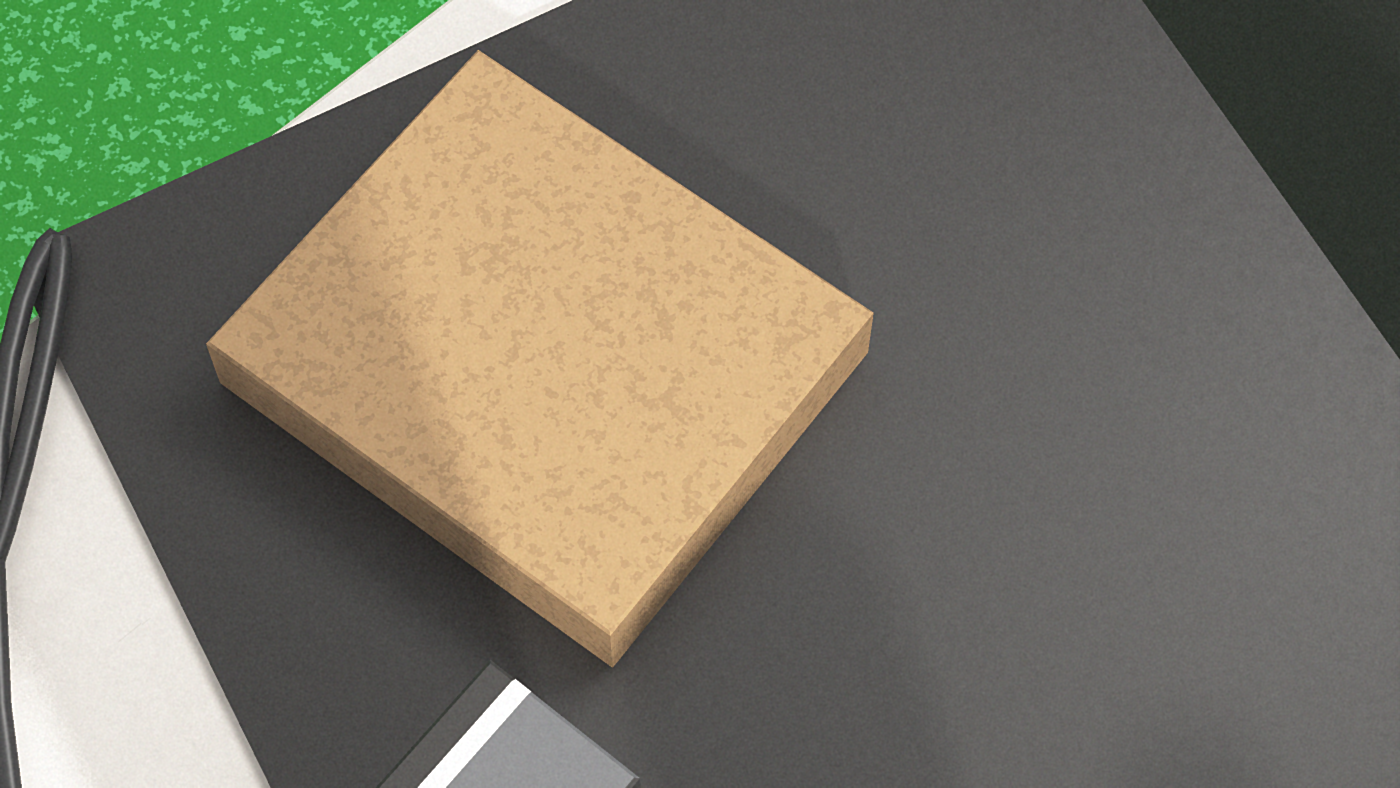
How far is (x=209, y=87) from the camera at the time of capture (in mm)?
1564

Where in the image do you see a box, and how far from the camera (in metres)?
(543,353), 0.720 metres

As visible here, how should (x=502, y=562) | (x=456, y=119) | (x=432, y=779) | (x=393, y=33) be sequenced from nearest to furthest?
(x=432, y=779) → (x=502, y=562) → (x=456, y=119) → (x=393, y=33)

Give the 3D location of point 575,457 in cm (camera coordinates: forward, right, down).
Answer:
(70.8, -3.2, 1.6)

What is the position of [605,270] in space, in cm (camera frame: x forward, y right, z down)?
(73.1, -2.5, -3.3)

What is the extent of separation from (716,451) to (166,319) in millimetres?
161

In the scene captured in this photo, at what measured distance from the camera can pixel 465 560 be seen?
2.370 feet

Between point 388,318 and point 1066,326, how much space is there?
0.185 metres

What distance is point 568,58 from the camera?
789mm

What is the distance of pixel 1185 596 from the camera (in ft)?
2.364

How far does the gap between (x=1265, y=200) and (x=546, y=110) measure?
8.00 inches

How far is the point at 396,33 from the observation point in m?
1.580

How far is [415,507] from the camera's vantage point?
0.714m

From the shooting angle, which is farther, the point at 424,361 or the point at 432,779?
the point at 424,361

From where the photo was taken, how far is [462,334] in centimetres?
72.3

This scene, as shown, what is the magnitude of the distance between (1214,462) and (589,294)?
174 mm

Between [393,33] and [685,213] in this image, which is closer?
[685,213]

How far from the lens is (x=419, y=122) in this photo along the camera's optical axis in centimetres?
75.0
